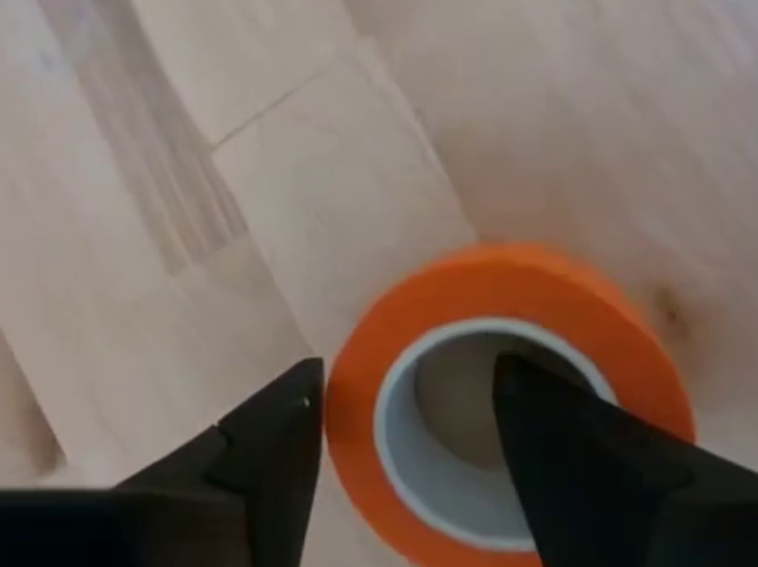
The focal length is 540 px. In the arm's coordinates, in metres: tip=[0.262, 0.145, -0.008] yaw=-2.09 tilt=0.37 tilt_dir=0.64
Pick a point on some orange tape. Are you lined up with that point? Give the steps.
Orange tape: pixel (358, 392)
Spot straight below the gripper: (408, 376)
Offset right in the picture ≈ -0.003 m
Offset up in the picture ≈ 0.004 m
Picture right, in the arm's axes = (cos(yaw), sin(yaw)) = (cos(-2.09), sin(-2.09)) = (-0.496, -0.868)
Picture up, in the arm's axes = (-sin(yaw), cos(yaw)) = (0.868, -0.496)
Move = offset right × picture right + offset up × picture up = -0.003 × (-0.496, -0.868) + 0.004 × (0.868, -0.496) = (0.005, 0.001) m
Goal = tip + move = (0.262, 0.145) + (0.005, 0.001) = (0.267, 0.146) m
Distance to move = √(0.005² + 0.001²) = 0.005 m
Lined up (within 0.02 m)? 0.005 < 0.02, so yes
